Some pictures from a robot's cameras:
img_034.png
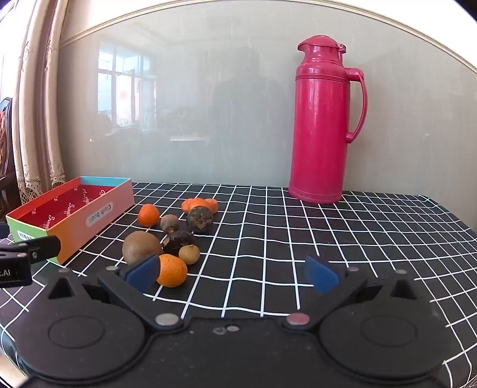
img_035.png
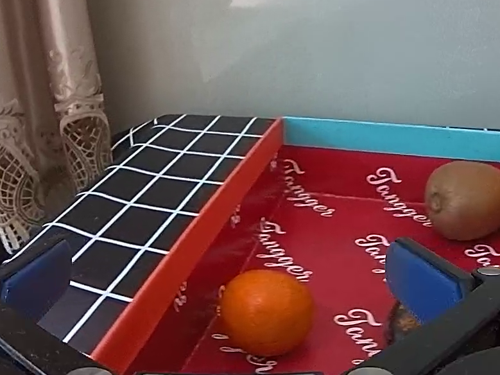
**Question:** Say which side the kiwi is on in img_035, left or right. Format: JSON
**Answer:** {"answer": "right"}

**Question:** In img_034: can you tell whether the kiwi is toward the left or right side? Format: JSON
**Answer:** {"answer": "left"}

